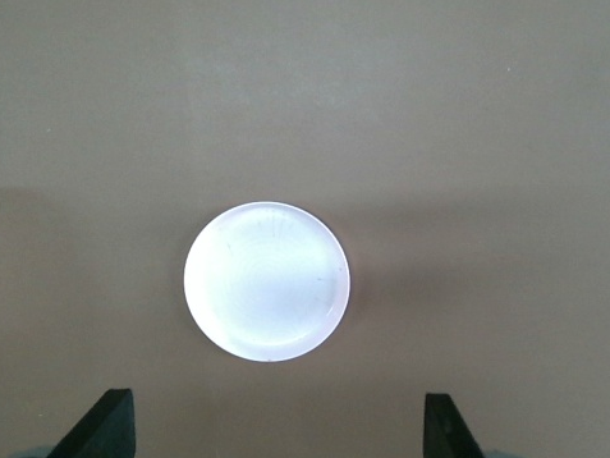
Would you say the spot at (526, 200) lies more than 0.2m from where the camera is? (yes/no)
Yes
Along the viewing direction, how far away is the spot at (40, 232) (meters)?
0.572
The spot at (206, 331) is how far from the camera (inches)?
22.5
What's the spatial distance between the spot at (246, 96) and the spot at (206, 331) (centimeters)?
26.8
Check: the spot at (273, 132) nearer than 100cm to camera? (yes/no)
Yes
